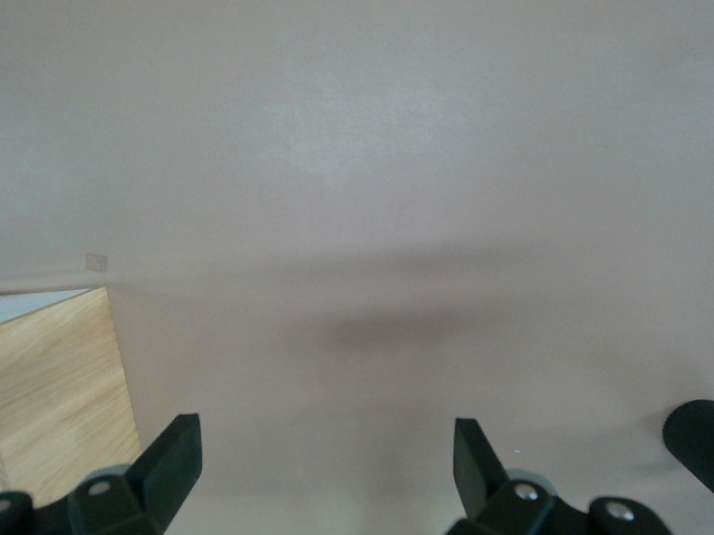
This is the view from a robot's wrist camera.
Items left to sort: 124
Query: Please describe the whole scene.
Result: A plain, pale greyish surface with soft shadows and reflections fills most of the view. A piece with a light wood-grain finish sticks in from the left, and black gripper parts show along the bottom. Another dark, rounded object comes in from the right edge.
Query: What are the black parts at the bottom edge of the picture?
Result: The gripper's fingers
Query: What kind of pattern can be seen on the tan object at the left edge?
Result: It has a light wood grain with fine streaks running across it.
Query: Camera-to-point at (626, 326) range, in millimeters? Just the number.
Result: 559
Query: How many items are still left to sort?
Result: 124 items
Query: Could you estimate how far the point at (145, 175) is from the camera, in millimeters? Just the number.
Result: 542
Query: How far is the point at (56, 379) from where the picture was taken, in millimeters? Just the number.
Result: 476
